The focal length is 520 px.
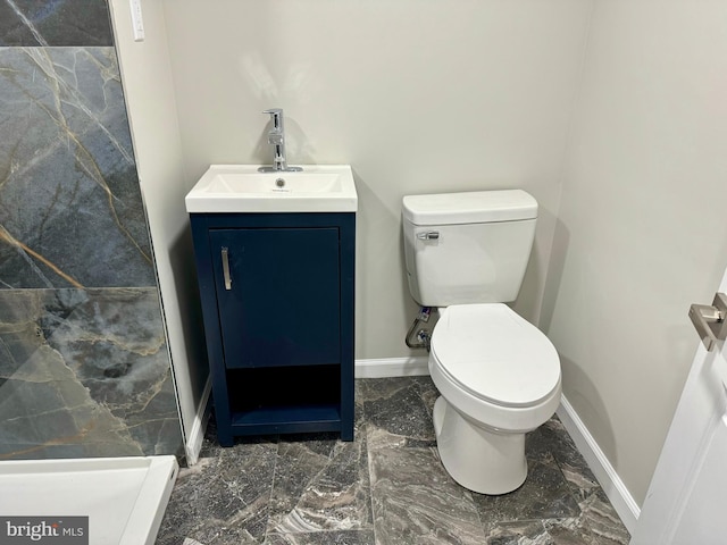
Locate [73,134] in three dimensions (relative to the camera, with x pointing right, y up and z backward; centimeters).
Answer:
(-70, 33, -126)

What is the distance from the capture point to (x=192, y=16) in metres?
1.57

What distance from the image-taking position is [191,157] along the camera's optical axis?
176 centimetres

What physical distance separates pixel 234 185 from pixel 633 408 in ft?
4.49

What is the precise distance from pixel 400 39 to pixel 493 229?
67cm

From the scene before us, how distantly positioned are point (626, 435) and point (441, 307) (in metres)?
0.68

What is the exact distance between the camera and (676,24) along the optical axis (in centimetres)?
127

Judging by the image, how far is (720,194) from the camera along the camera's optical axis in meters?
1.15

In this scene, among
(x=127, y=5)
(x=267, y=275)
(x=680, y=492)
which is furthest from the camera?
(x=267, y=275)

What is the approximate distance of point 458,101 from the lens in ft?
5.68

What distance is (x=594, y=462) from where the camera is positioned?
1.70 m

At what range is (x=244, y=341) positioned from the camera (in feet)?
5.32

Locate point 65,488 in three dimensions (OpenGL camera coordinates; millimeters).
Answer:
(-914, -664, -1601)

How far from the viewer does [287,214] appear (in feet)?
4.75

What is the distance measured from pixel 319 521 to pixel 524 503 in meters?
0.63

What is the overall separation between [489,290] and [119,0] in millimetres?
1359

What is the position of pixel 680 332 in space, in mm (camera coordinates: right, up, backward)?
(776, -146, -1275)

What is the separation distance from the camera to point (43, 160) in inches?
50.6

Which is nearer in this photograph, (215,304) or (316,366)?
(215,304)

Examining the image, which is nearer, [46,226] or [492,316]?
[46,226]

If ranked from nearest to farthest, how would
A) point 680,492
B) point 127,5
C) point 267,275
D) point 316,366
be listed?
point 680,492 → point 127,5 → point 267,275 → point 316,366

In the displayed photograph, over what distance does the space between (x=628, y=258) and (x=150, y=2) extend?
1.52 meters

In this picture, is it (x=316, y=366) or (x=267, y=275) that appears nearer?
(x=267, y=275)
